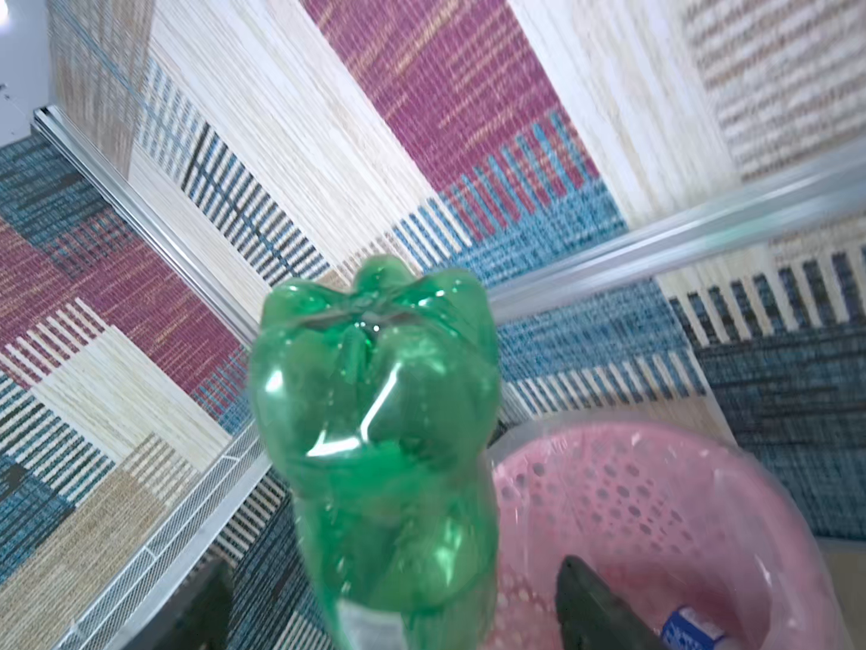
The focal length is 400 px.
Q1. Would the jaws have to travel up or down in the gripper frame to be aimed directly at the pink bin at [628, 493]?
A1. Down.

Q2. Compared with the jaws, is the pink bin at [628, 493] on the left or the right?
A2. Right.

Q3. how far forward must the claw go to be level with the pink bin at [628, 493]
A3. Approx. 8.9 inches.

